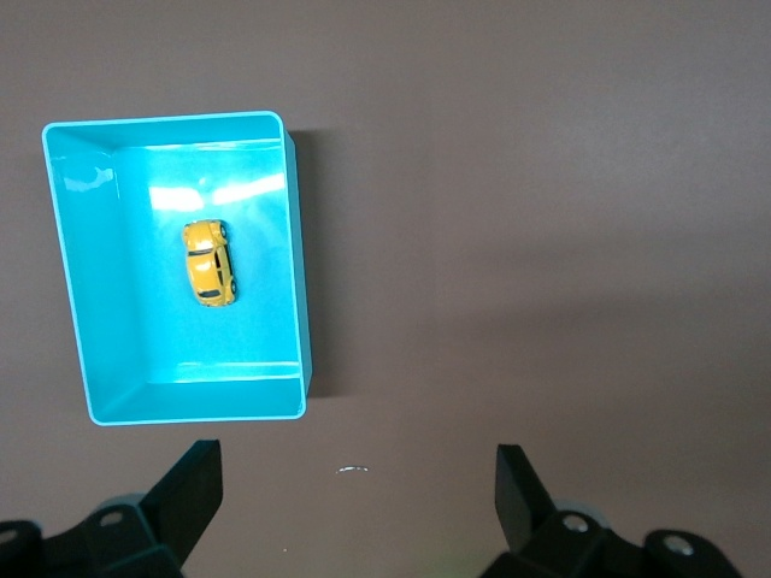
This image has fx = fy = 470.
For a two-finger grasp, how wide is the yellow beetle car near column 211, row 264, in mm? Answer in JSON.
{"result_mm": 49}
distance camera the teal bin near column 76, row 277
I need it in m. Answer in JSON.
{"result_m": 0.491}
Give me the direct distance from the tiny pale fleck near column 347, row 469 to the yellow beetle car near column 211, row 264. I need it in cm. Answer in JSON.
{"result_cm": 32.3}
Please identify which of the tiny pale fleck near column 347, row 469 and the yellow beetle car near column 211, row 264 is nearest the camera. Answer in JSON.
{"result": "yellow beetle car"}
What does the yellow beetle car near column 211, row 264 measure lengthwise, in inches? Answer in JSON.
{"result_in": 4.1}
